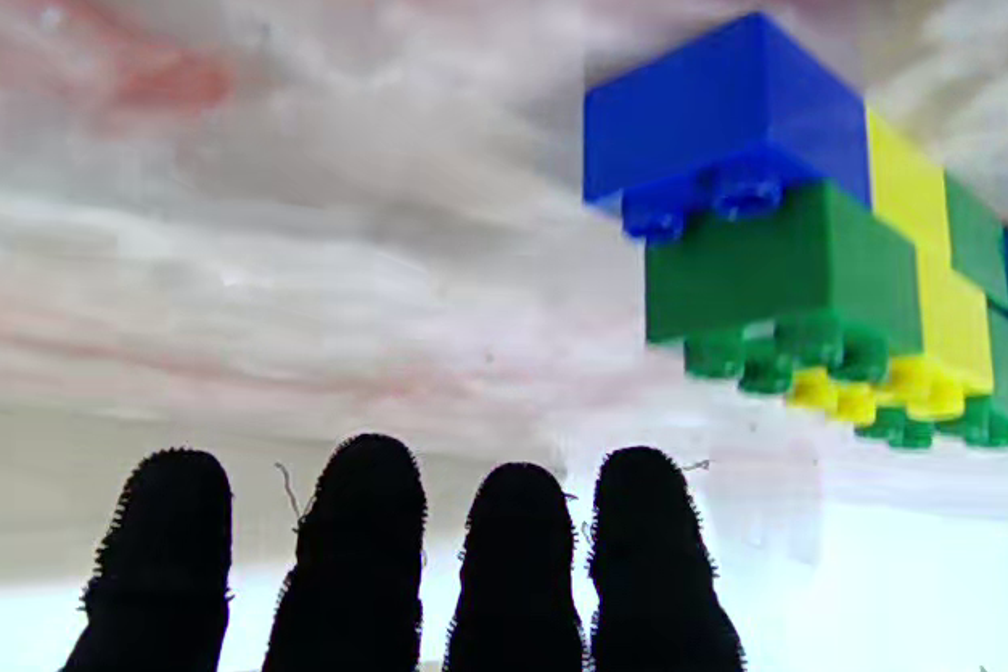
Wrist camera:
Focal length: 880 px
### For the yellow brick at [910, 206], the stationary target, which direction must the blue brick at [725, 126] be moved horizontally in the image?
Right.

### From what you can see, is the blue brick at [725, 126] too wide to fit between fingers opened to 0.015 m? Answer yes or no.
Yes.

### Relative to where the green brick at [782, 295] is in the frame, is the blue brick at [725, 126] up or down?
Up.

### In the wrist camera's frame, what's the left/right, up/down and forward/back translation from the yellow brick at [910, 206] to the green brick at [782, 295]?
0.03 m left / 0.02 m down / 0.02 m back.

